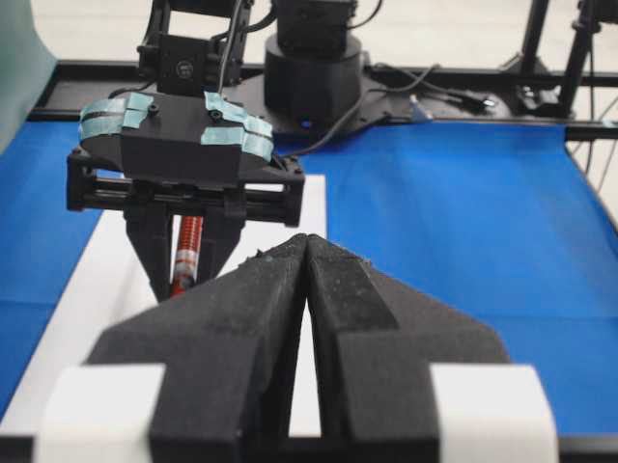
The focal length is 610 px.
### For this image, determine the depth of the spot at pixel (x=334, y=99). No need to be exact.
71 centimeters

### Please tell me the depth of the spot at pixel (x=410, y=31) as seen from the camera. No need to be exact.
293 centimeters

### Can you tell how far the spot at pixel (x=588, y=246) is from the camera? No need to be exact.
56 centimeters

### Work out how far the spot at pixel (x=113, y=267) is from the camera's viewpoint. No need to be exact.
52 centimeters

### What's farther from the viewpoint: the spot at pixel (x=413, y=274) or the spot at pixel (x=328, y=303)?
the spot at pixel (x=413, y=274)

